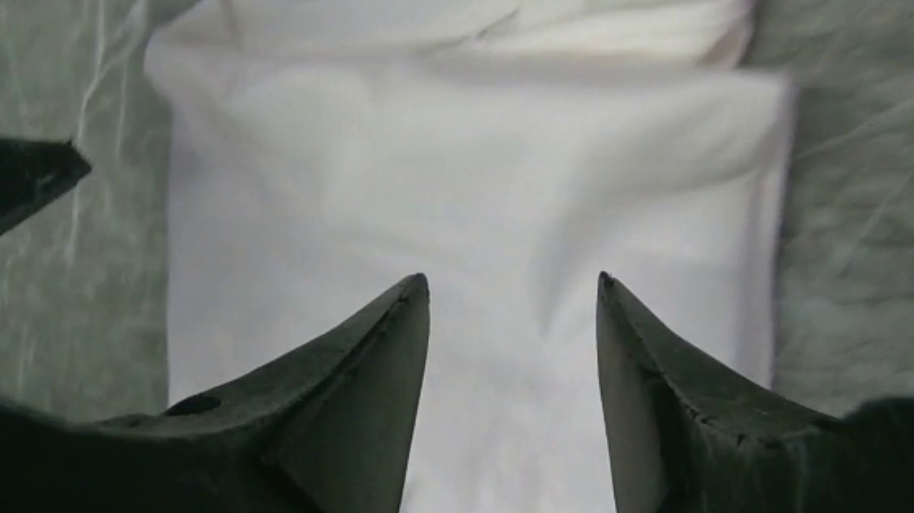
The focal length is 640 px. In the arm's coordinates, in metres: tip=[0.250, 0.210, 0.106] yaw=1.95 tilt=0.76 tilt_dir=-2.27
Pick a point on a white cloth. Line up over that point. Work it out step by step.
White cloth: at (517, 119)
Where the gripper would land: (625, 214)
Offset right in the image ~ -0.040 m
Offset up in the image ~ 0.033 m
Image right, in the arm's axes = (cos(yaw), sin(yaw)) = (cos(1.95), sin(1.95)) = (-0.370, 0.929)
Image up, in the arm's axes = (-sin(yaw), cos(yaw)) = (-0.929, -0.370)
Move = offset right * image right + offset up * image up = -0.040 * (-0.370, 0.929) + 0.033 * (-0.929, -0.370) = (-0.016, -0.049) m
New position = tip + move = (0.250, 0.210) + (-0.016, -0.049) = (0.234, 0.161) m
Distance to move = sqrt((-0.016)**2 + (-0.049)**2) = 0.052 m
Lined up before the move (within 0.02 m)? 0.052 >= 0.02, so no
